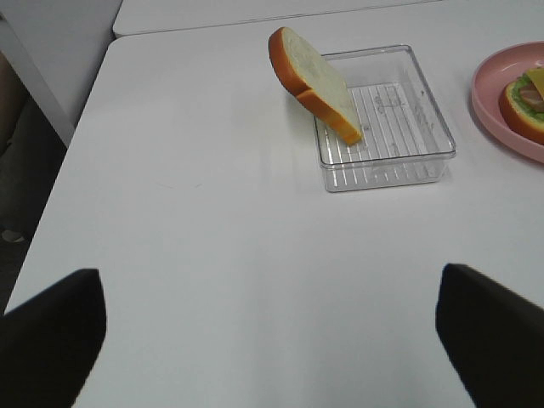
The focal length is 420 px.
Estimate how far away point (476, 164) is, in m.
0.454
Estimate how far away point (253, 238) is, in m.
0.420
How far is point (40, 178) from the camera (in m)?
0.726
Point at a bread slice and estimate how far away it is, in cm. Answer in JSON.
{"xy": [304, 72], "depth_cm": 43.4}
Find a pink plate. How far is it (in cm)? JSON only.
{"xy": [505, 65], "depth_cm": 53.0}
